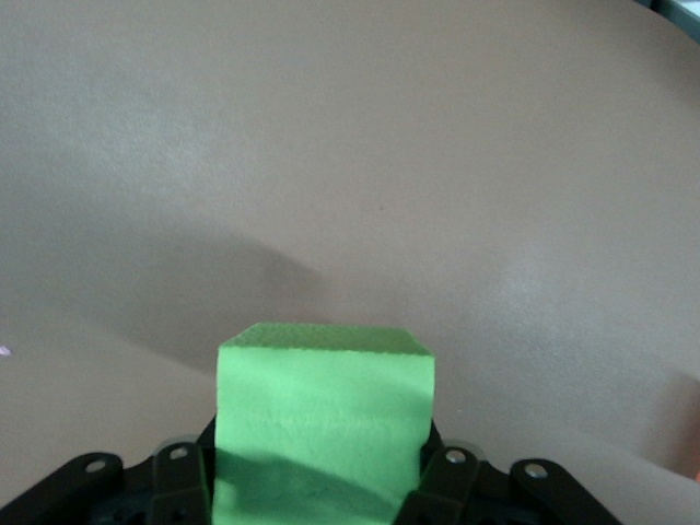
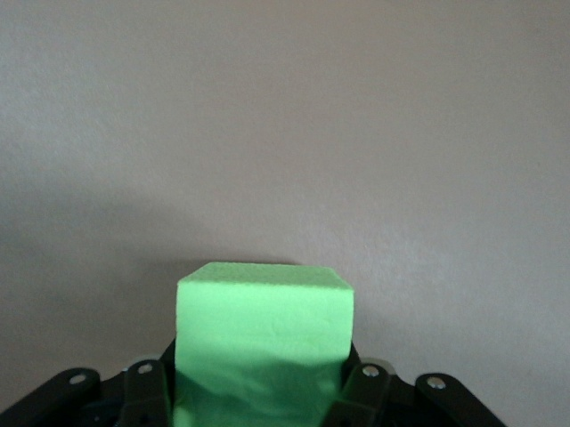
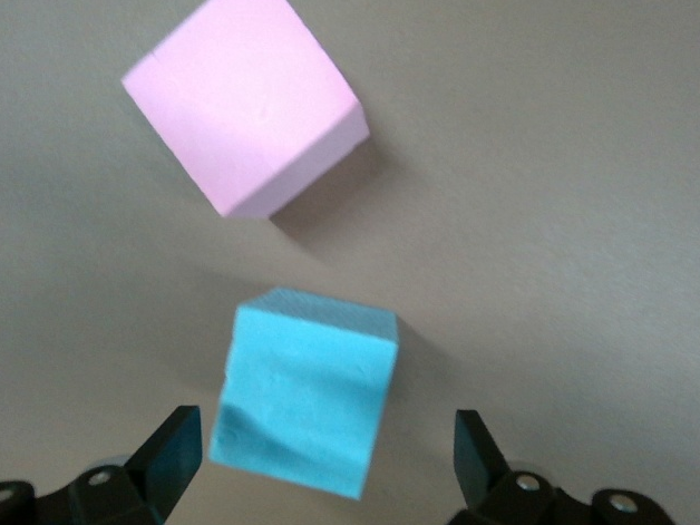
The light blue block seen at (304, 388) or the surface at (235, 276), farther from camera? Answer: The surface at (235, 276)
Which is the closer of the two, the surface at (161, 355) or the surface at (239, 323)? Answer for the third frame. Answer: The surface at (239, 323)
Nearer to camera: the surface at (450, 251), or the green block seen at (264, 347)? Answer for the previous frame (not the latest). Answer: The green block seen at (264, 347)
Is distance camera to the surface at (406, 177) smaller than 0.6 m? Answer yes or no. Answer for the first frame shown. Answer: Yes
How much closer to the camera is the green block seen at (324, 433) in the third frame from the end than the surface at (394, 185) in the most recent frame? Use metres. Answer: 0.088 m
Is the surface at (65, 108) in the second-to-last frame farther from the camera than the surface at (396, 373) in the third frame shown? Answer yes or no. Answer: No
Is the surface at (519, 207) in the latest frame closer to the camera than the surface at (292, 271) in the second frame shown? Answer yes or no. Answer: No
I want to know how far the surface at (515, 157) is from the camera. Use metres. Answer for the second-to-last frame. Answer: Approximately 0.222 m
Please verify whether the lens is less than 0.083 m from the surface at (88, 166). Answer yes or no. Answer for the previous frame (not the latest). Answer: No
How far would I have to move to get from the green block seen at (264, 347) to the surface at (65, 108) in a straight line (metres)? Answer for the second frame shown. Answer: Approximately 0.158 m
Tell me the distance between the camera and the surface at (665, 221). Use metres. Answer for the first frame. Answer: Approximately 0.252 m
